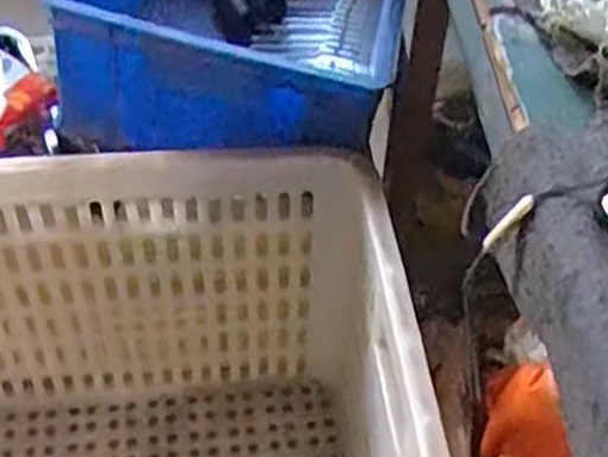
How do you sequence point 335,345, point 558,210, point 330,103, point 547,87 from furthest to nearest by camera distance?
point 335,345, point 330,103, point 547,87, point 558,210

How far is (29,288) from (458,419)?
429 mm

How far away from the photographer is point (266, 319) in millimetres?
996

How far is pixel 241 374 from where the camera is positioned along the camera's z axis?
1061 millimetres

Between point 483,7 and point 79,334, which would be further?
point 79,334

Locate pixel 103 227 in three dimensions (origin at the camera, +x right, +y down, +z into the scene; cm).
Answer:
(-18.4, -0.1, 86.4)

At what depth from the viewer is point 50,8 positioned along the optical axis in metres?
0.823

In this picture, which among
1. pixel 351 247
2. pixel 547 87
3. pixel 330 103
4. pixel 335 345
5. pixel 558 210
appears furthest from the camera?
pixel 335 345

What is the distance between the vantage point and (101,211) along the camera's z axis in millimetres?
866

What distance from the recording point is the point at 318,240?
2.980 ft

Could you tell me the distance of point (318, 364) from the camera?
3.453ft

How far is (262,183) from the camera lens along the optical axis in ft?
2.805

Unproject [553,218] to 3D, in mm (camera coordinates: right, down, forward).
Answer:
(116, -4, 430)

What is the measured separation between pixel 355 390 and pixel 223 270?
21.9 cm

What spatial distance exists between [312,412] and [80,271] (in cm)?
32.2

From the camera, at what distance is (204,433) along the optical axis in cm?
103.5

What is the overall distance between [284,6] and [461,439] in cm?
53.0

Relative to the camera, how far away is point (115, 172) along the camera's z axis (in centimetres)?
83.3

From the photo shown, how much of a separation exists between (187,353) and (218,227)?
21.2 centimetres

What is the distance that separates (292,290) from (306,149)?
19.1 centimetres

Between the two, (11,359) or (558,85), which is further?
(11,359)

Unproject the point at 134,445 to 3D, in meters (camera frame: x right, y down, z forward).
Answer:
(-0.186, 0.238, 1.016)
